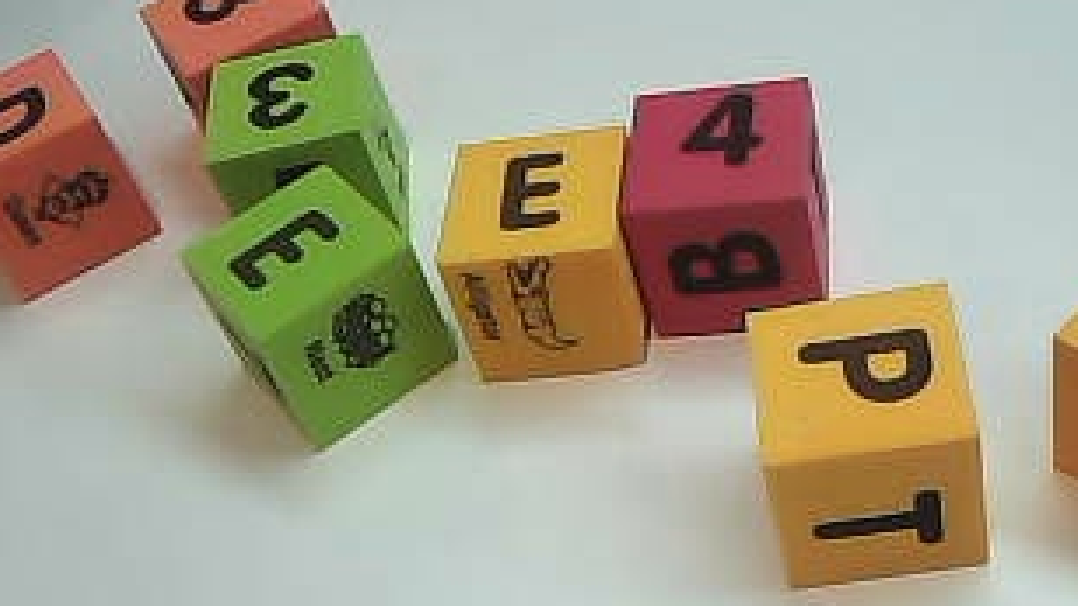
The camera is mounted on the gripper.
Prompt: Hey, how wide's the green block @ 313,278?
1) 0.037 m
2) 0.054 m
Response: 2

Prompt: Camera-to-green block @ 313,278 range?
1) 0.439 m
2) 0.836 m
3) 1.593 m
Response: 1

